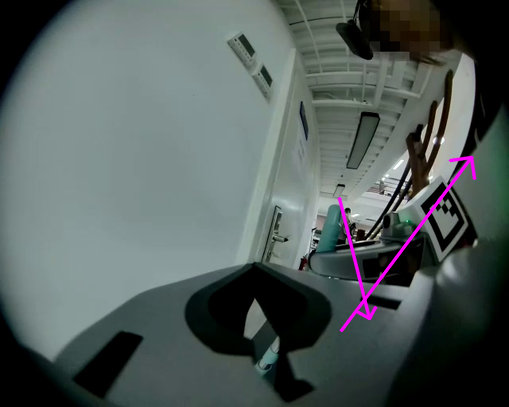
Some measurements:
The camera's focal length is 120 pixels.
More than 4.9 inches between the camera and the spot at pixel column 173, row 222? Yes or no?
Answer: Yes
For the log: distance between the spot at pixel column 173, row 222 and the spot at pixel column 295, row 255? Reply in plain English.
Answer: Close to 54.0 inches.
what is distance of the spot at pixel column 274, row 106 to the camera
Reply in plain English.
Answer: The camera is 13.8 inches from the spot at pixel column 274, row 106.
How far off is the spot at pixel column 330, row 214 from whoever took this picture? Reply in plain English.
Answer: About 5.3 inches from the camera.
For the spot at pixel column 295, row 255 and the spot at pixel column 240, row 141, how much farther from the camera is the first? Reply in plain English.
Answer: My estimate is 39.7 inches.
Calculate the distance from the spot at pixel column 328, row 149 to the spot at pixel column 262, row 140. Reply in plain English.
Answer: About 92.6 inches.
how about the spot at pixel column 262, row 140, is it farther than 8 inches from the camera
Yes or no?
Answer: Yes
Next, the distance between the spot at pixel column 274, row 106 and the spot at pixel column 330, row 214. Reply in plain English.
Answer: My estimate is 16.3 inches.
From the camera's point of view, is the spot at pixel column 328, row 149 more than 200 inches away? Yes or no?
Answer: No
